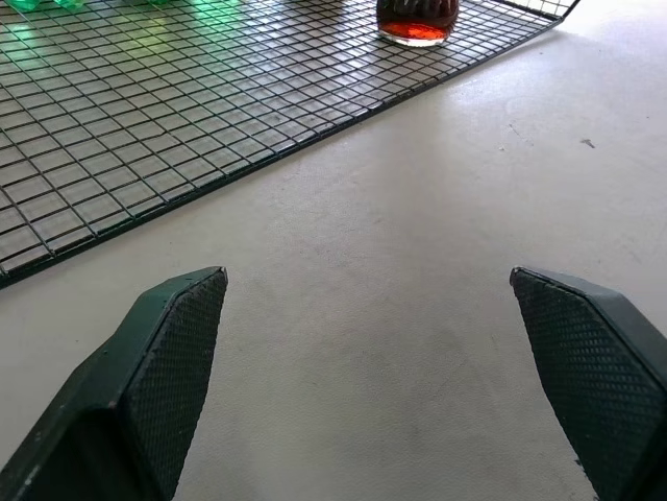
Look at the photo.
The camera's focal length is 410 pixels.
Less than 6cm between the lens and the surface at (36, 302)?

No

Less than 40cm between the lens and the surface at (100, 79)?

Yes

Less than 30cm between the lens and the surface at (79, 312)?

Yes

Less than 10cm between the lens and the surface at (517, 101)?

No

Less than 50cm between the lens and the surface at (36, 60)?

Yes

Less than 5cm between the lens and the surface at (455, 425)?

No

